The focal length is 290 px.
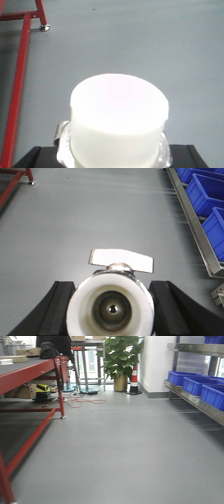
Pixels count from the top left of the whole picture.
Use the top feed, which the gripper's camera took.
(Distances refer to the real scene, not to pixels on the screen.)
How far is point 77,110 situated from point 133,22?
6.594ft

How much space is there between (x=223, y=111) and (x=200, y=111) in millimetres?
117

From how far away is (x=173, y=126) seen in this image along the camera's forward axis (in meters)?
1.43

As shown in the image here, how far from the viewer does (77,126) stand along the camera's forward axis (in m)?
0.10

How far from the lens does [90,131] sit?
0.315 feet

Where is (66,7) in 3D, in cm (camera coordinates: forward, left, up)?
(222.3, 35.2, 59.8)

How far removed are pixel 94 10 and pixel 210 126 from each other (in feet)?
4.09

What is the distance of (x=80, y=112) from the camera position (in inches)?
3.91

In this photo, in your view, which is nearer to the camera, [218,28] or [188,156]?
[188,156]

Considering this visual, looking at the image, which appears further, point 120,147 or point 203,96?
point 203,96

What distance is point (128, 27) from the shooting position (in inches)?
79.49

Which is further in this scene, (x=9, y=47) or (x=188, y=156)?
(x=9, y=47)

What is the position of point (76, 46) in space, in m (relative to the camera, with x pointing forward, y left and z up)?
(1.883, 0.233, 0.247)

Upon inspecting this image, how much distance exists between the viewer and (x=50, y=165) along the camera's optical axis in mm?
110

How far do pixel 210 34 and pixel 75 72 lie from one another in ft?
3.10

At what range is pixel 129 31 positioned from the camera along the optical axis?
1.98 meters

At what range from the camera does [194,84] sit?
1.62 metres
